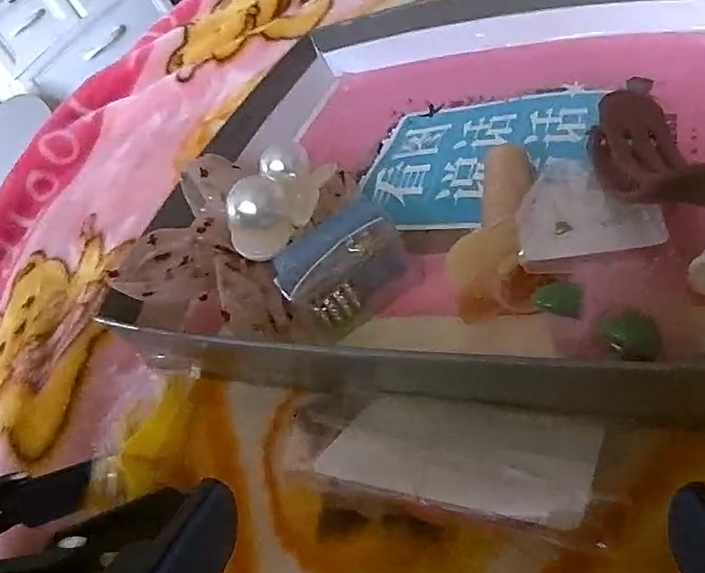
Prompt: distance camera the spot at pixel (136, 112)
Response: Somewhere near 49.0 cm.

Prompt: What distance separates the spot at pixel (114, 411) from the camera?
Response: 24.5 cm, roughly.

Prompt: Tell me the distance from the camera to the spot at pixel (489, 73).
Response: It's roughly 27.6 cm from the lens.

Prompt: Tell me how far into the scene the spot at pixel (402, 398) sits, measured from the camera.
Response: 15.6 cm from the camera.

Prompt: From where this photo was taken, how far away is the spot at pixel (176, 231)?
Response: It's roughly 23.2 cm from the lens.

Prompt: Calculate the distance from the spot at pixel (87, 110) to the spot at pixel (402, 398).
Response: It comes to 51.4 cm.

